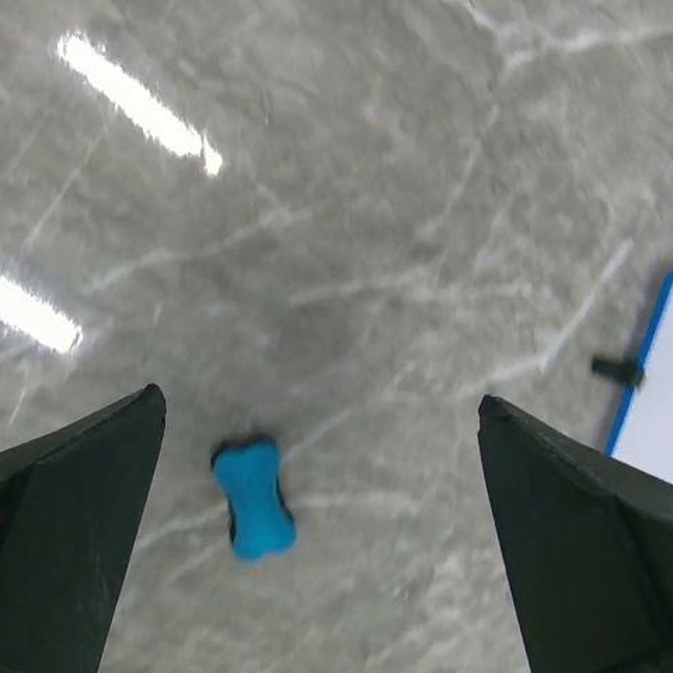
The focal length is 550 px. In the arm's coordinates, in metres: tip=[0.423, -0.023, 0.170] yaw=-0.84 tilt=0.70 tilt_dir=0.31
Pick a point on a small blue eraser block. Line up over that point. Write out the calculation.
Small blue eraser block: at (246, 466)
Going straight down, the gripper lands at: (237, 302)
Error right in the image: about -0.001 m
Error up in the image: about -0.088 m
Image right, in the arm's axes = (cos(yaw), sin(yaw)) = (cos(-0.84), sin(-0.84)) = (0.667, -0.745)
Image up, in the arm's axes = (-sin(yaw), cos(yaw)) = (0.745, 0.667)
Move = error right * image right + error up * image up = -0.001 * (0.667, -0.745) + (-0.088) * (0.745, 0.667) = (-0.066, -0.058) m
Target = tip + move = (0.423, -0.023) + (-0.066, -0.058) = (0.357, -0.081) m
Distance to move = sqrt((-0.066)^2 + (-0.058)^2) = 0.088 m
Already lined up (within 0.02 m)? 0.088 >= 0.02, so no
